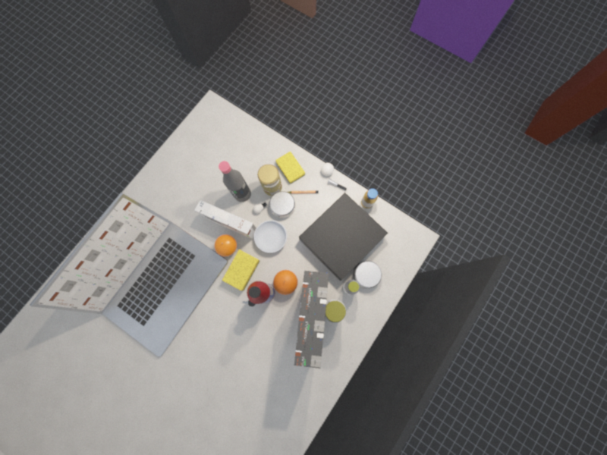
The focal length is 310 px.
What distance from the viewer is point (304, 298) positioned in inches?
26.87

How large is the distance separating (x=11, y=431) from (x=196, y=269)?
70.3 cm

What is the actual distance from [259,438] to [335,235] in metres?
0.633

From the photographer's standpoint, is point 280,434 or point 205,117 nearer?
point 280,434

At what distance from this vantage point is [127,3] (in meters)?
2.047

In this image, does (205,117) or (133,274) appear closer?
(133,274)

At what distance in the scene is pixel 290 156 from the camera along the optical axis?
105.9 centimetres

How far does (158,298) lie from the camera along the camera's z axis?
0.977 m

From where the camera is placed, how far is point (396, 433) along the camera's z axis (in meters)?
0.812

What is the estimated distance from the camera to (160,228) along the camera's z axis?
100.1cm

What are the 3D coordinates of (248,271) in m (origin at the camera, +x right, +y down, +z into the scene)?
(-0.172, 0.136, 0.965)

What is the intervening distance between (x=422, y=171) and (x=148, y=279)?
1.469 metres

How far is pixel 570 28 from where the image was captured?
1.924m

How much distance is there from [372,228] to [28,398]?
1165 mm

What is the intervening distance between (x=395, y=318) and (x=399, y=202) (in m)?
0.626

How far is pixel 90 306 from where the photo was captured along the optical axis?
922 millimetres

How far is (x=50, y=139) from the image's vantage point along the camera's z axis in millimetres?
1841

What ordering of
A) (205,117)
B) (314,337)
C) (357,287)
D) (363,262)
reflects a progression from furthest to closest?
(205,117) > (363,262) > (357,287) > (314,337)

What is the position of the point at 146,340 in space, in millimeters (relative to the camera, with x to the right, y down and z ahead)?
(-481, 346, 951)

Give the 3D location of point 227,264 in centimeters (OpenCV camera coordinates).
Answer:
(-24.7, 11.9, 100.4)

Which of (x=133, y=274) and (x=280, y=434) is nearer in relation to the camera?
(x=280, y=434)

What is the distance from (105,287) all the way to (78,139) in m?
1.361

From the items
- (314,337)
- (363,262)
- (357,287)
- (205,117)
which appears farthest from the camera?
(205,117)
